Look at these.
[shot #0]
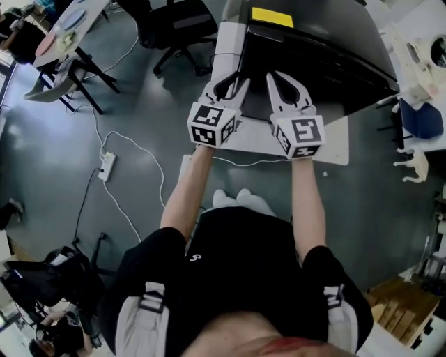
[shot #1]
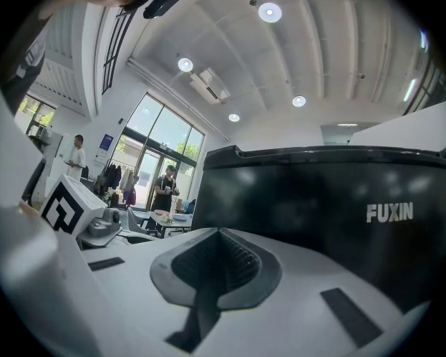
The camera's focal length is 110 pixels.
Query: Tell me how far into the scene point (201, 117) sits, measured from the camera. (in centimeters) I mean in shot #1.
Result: 499 cm
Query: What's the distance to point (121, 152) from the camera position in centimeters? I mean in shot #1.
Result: 285 cm
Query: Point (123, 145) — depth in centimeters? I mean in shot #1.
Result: 288 cm
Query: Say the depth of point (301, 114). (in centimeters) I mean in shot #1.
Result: 408 cm
